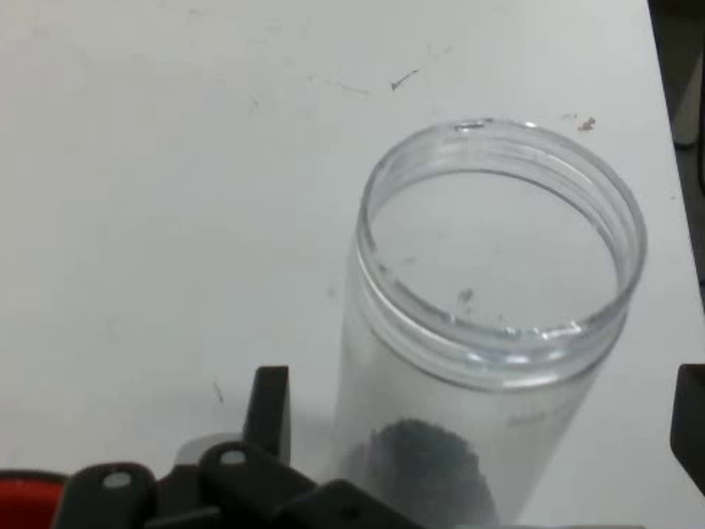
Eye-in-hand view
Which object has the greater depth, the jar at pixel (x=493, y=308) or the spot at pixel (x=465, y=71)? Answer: the spot at pixel (x=465, y=71)
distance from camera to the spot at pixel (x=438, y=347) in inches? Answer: ~6.9 inches
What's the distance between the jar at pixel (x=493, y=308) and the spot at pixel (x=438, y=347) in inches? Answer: ~1.5 inches
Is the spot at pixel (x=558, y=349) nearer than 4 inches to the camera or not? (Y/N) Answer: N
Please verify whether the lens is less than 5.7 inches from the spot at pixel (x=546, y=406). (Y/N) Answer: N
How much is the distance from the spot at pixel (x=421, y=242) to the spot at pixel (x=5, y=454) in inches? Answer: ~8.3 inches
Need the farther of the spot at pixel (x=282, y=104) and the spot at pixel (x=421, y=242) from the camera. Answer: the spot at pixel (x=282, y=104)
